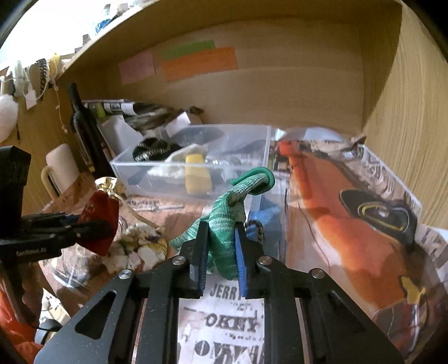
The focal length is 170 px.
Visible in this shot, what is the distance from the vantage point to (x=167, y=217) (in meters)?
0.241

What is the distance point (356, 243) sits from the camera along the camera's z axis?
14.4 cm

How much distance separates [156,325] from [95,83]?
676 mm

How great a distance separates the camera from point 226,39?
30.2cm

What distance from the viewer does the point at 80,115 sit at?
291 millimetres

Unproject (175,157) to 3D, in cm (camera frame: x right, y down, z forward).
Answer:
(-7.9, -5.0, 29.4)

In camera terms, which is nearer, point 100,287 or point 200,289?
point 200,289

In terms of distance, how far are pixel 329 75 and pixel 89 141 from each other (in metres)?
0.589

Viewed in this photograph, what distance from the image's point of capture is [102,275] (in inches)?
6.17

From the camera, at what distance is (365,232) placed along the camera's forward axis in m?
0.151

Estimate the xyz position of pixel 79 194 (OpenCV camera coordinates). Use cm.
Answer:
(-38.0, 2.3, 35.1)

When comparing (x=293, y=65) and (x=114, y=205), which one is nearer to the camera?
(x=114, y=205)

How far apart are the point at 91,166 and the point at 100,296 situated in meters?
0.415

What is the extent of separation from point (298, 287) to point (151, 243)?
0.167m

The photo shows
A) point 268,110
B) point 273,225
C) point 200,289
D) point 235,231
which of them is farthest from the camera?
point 268,110

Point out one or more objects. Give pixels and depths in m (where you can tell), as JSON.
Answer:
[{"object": "floral pouch", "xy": [140, 249], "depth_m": 0.172}, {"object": "printed paper table cover", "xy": [235, 322], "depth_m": 0.109}, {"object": "green knit glove", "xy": [233, 207], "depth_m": 0.133}, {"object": "white mug", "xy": [59, 165]}]

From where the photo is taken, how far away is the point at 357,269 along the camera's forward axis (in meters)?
0.119

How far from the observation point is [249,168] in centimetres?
19.4
